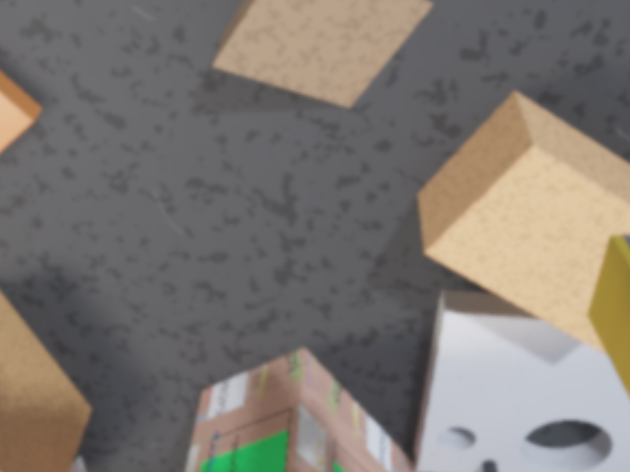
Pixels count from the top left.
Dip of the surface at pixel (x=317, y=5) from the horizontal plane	27 degrees
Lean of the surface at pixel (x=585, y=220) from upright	90 degrees
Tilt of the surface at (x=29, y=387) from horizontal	90 degrees
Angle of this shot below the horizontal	51 degrees
